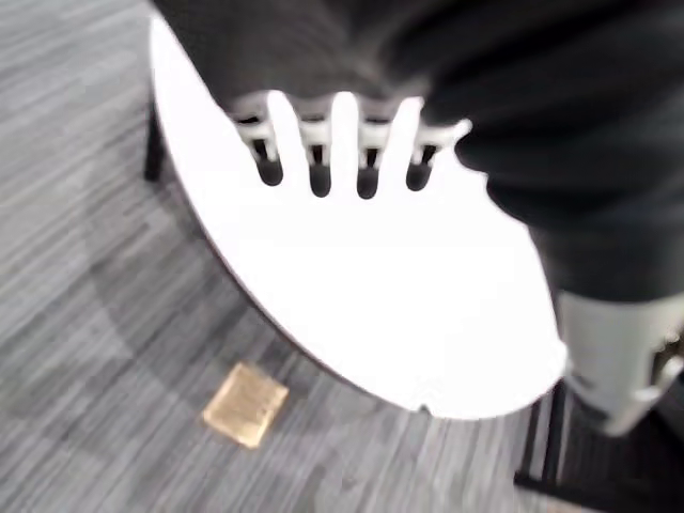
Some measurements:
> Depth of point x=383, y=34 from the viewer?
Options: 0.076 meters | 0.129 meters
0.076 meters
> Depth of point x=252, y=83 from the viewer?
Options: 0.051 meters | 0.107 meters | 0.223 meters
0.107 meters
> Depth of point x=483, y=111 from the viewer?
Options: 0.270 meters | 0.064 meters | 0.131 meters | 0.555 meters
0.064 meters
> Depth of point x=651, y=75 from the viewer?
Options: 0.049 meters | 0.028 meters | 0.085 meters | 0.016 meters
0.049 meters
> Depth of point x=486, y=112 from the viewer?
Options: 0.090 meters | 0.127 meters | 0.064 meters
0.064 meters
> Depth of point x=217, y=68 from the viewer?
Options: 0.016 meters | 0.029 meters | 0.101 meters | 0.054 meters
0.101 meters
